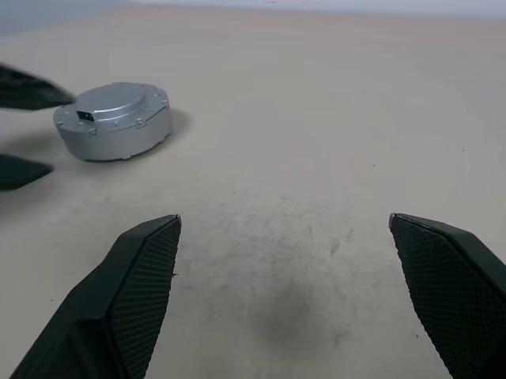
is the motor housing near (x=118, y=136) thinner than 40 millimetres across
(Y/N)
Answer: N
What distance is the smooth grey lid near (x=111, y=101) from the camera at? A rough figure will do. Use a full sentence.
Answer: The distance between the camera and the smooth grey lid near (x=111, y=101) comes out to 241 millimetres.
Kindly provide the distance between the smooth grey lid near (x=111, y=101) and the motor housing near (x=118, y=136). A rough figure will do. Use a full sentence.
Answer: The Euclidean distance from the smooth grey lid near (x=111, y=101) to the motor housing near (x=118, y=136) measures 31 millimetres.
